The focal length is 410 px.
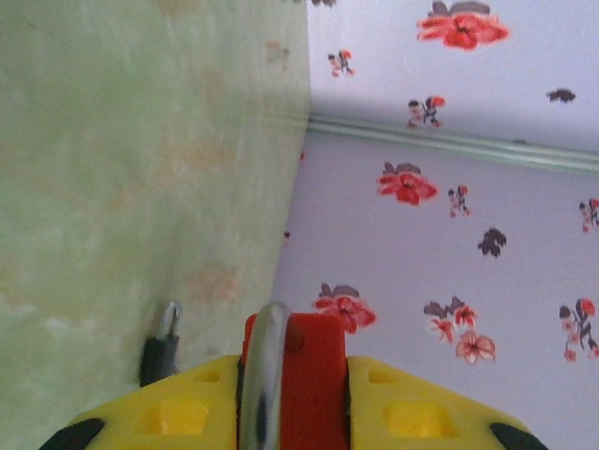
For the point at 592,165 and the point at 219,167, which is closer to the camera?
the point at 219,167

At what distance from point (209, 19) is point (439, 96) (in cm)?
55.3

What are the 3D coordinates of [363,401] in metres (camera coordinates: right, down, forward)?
(0.011, 0.031, 0.071)

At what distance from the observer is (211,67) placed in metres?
0.267

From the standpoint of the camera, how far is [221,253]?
1.200ft

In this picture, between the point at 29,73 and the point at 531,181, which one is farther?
the point at 531,181

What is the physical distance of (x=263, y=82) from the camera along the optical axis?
1.324 ft

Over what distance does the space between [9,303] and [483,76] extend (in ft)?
2.246

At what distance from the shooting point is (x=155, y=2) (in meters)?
0.184

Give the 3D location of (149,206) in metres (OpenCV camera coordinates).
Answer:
(-0.079, -0.010, 0.214)

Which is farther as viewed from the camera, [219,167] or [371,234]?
[371,234]

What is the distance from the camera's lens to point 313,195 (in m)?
0.821

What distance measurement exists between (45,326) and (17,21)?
4.03 inches

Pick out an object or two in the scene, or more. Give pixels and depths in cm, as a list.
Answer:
- red padlock (320,403): 7.7 cm
- key (161,343): 23.6 cm
- curved silver metal shackle (266,383): 6.6 cm

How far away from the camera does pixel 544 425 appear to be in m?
0.703

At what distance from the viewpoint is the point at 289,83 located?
54.2cm

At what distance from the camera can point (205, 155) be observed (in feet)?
0.932

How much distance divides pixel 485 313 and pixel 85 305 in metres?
0.734
